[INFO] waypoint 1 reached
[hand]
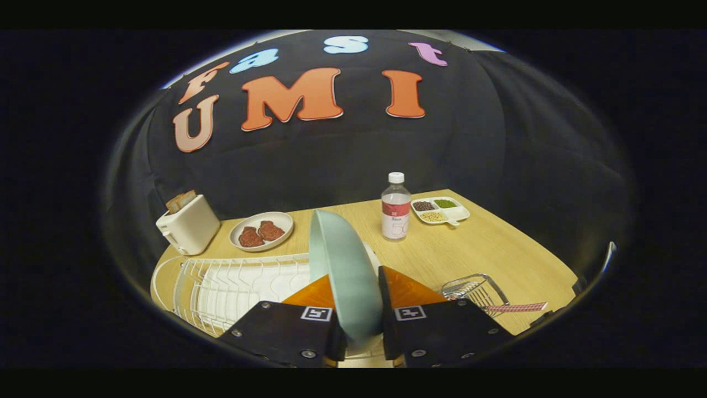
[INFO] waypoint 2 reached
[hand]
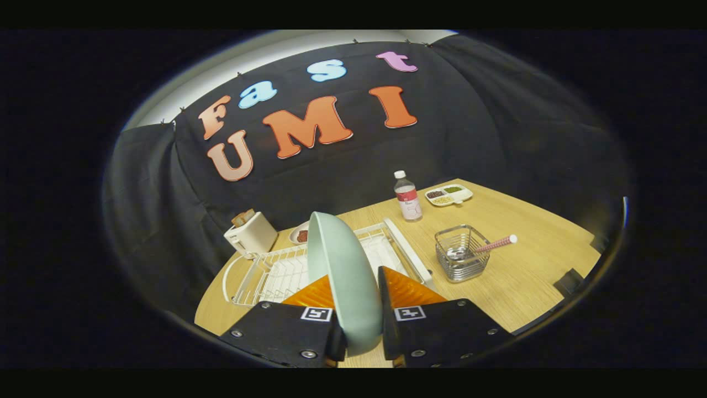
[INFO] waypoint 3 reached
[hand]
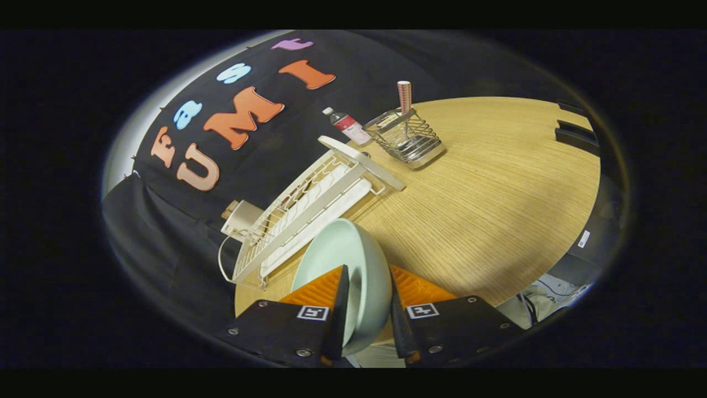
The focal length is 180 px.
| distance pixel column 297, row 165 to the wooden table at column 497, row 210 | 30.7 in |
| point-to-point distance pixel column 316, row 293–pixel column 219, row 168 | 35.0 in |
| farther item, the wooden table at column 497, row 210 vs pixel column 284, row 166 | pixel column 284, row 166 |
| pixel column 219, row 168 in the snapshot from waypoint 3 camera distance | 26.0 in |
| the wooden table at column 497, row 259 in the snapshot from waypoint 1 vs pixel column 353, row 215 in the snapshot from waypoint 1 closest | the wooden table at column 497, row 259 in the snapshot from waypoint 1 |
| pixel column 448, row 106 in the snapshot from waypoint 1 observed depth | 20.3 in |
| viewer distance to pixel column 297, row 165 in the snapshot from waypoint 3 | 30.2 in |
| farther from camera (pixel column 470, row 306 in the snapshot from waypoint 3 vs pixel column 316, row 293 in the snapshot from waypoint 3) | pixel column 316, row 293 in the snapshot from waypoint 3 |
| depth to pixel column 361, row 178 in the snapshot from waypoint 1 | 24.1 in |
